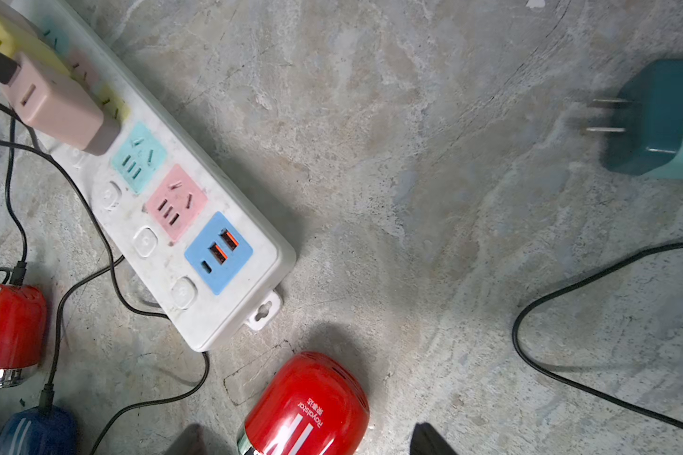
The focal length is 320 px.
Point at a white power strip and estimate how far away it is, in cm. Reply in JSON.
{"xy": [211, 258], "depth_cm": 18.4}
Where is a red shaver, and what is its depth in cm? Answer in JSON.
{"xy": [305, 425], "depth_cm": 16.3}
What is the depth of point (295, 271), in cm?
20.2
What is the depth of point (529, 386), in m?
0.16
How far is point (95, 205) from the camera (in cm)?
21.0
